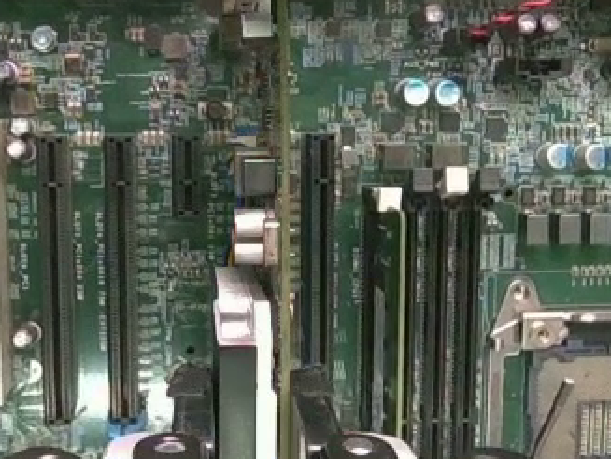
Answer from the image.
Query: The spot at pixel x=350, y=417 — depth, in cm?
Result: 24.6 centimeters
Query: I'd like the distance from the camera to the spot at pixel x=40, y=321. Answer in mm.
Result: 226 millimeters
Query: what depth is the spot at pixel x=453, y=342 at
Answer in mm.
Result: 250 millimeters
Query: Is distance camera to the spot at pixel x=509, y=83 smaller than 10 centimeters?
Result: no
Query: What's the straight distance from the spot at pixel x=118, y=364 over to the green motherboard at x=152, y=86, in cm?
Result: 8.8 centimeters
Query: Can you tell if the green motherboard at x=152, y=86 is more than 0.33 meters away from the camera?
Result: no
